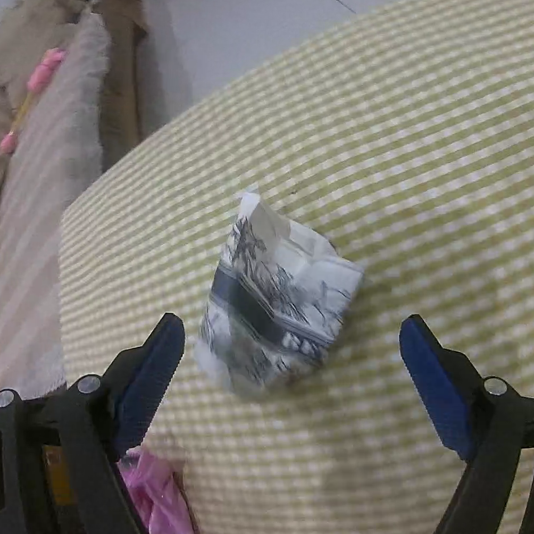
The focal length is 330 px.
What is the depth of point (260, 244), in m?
0.146
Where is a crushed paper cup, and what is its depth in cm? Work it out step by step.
Position in the image: (283, 290)
Opposite edges: (213, 279), (338, 332)
Size in the image = √((338 - 213)² + (332 - 279)²) = 136 px
True size ≈ 6.0 cm
Distance = focal length × true size / size in the image = 330 × 6.0 / 136 = 14.6 cm
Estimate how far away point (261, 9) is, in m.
0.983
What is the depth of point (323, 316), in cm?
14.3
